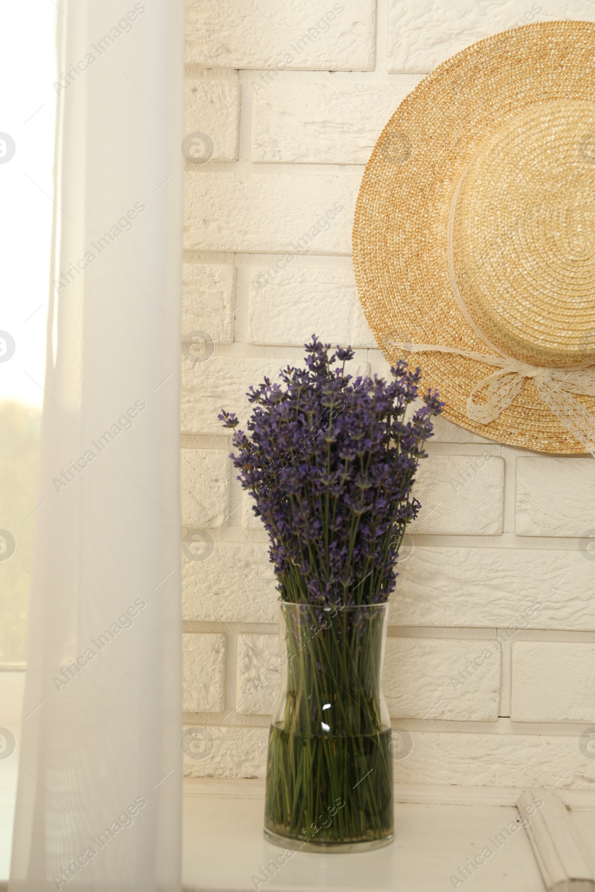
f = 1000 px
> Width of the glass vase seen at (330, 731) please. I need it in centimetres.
9.5 centimetres
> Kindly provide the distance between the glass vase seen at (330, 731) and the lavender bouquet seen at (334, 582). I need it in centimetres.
12.1 centimetres
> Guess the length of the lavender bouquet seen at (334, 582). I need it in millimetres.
399 millimetres
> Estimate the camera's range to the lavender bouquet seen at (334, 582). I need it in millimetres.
793 millimetres
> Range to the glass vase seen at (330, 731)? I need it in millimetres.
801 millimetres
